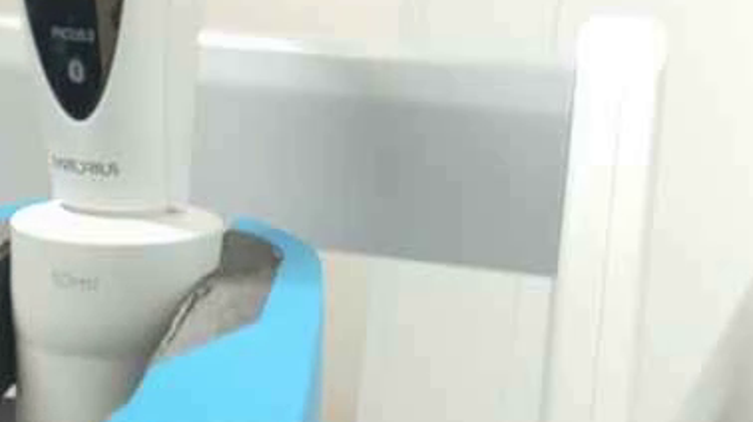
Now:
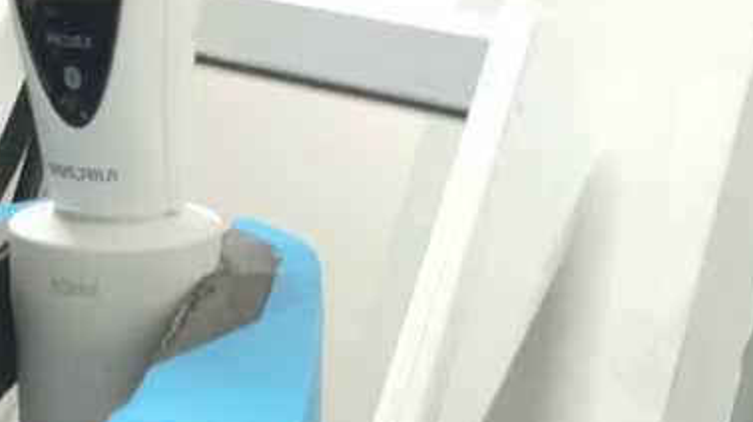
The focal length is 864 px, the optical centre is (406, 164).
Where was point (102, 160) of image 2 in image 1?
moved
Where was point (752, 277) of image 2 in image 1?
out of view
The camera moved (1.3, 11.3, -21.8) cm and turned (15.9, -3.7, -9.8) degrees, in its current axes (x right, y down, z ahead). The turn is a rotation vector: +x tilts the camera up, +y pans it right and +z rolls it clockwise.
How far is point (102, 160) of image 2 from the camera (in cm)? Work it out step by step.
Same point in image 1: it moved, so can't triangulate
Estimated depth ≈ 10.9 cm
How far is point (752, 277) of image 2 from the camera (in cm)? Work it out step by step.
Same point in image 1: out of view, so can't triangulate
Estimated depth ≈ 35.7 cm
